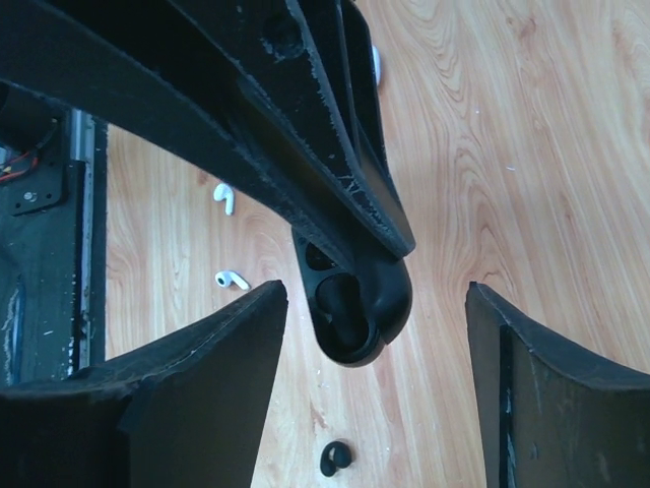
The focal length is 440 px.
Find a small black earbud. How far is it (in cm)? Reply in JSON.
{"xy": [337, 451], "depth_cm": 33.9}
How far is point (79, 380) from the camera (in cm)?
7.1
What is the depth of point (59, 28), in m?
0.071
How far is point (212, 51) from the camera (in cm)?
10.2
